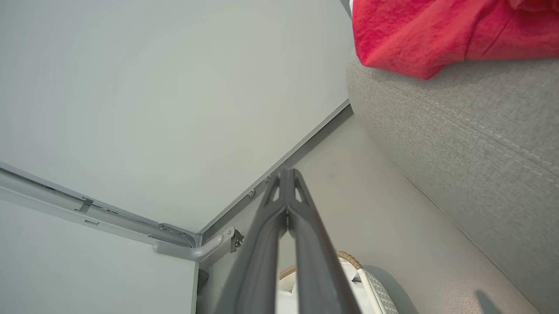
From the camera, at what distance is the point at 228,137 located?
0.676m

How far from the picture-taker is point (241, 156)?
2.388 feet

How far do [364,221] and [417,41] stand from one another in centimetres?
44.4

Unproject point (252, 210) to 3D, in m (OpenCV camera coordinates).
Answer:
(-0.112, 0.220, 0.863)

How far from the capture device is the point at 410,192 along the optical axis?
48.3cm

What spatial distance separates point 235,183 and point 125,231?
1.256 ft

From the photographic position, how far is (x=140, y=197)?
736 millimetres

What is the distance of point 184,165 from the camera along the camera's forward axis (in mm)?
701

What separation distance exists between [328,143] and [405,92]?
52.4 centimetres

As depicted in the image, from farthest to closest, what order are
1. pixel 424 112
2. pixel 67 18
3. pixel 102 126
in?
1. pixel 102 126
2. pixel 67 18
3. pixel 424 112

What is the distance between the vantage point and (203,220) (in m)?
0.870

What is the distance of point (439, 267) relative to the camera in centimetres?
38.0

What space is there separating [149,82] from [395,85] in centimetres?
55.7

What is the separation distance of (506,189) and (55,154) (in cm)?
90.6

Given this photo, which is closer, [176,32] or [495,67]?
[495,67]

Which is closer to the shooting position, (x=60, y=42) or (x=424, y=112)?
(x=424, y=112)

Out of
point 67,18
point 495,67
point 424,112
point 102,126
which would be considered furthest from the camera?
point 102,126

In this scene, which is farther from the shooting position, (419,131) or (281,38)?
(281,38)

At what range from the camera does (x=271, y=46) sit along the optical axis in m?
0.551

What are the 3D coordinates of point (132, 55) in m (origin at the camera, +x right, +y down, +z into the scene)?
(-0.348, -0.237, 0.491)

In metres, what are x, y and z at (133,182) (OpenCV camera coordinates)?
(-0.482, 0.086, 0.695)

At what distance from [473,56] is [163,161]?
740 millimetres

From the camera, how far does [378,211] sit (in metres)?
0.512
